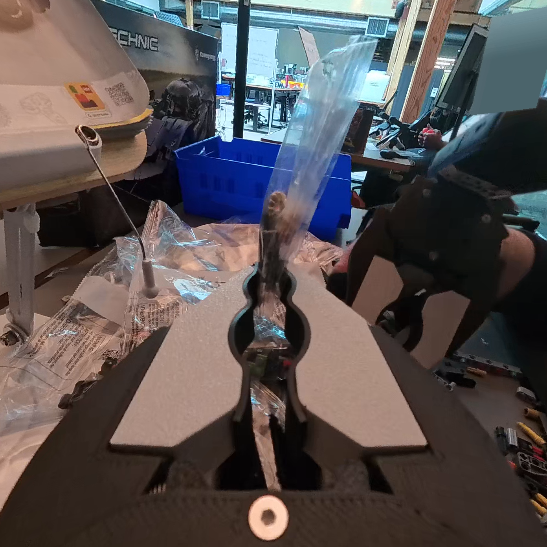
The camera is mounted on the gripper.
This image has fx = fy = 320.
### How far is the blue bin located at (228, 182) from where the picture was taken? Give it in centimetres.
approx. 52 centimetres

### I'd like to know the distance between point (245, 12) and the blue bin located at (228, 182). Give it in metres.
approx. 1.20 metres

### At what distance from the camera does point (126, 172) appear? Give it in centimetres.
approx. 21 centimetres

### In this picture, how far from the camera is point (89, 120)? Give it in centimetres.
approx. 19 centimetres

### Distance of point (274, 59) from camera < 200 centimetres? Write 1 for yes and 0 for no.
0

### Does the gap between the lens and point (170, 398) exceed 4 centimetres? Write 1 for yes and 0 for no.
1

